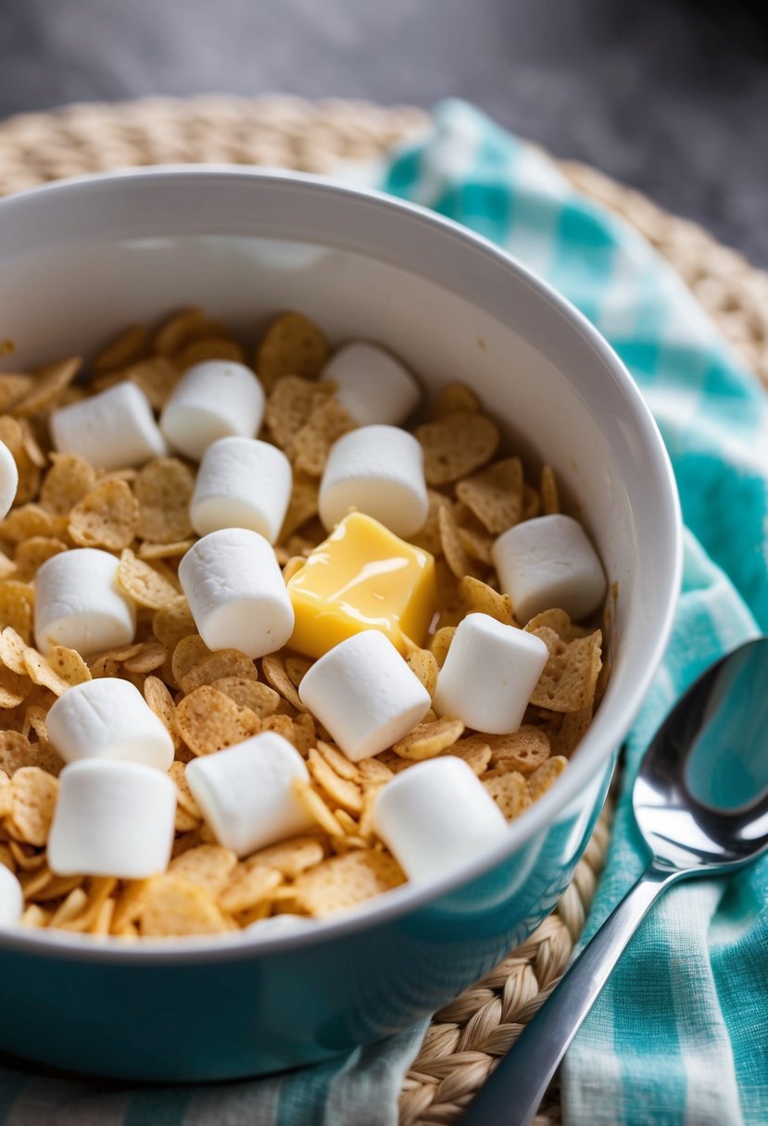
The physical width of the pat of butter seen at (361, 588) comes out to 0.02 metres.
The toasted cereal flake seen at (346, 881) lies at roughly 0.23 metres from the camera.
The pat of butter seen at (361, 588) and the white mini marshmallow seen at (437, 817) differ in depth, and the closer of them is the white mini marshmallow.
